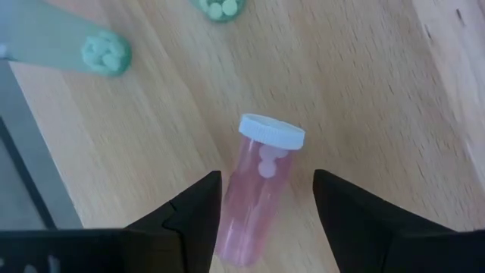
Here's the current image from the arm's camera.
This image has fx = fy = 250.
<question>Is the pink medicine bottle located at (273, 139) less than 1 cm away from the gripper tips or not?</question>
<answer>no</answer>
